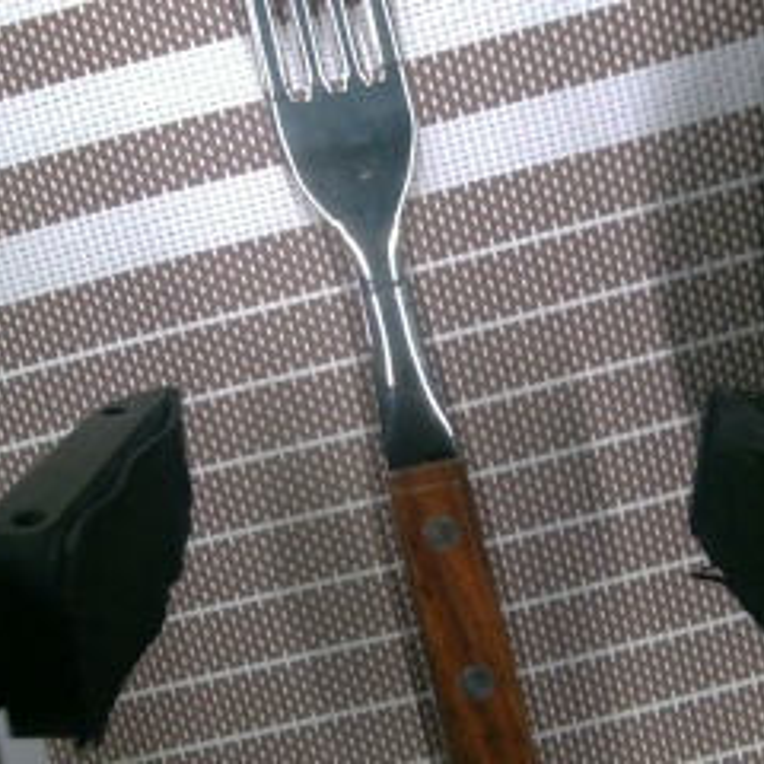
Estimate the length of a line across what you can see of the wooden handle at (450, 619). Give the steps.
Actual span: about 1.3 cm
Endpoints: (422, 626), (496, 609)
Span in pixels = sqrt((496 - 422)^2 + (626 - 609)^2) = 76 px
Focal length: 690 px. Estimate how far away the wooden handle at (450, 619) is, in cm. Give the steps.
Distance = focal length * actual span / span in pixels = 690 * 1.3 / 76 = 11.8 cm
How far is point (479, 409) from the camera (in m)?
0.124
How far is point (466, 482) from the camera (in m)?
0.119
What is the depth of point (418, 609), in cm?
12.1
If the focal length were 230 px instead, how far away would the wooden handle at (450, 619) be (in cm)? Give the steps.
Distance = focal length * actual span / span in pixels = 230 * 1.3 / 76 = 3.9 cm
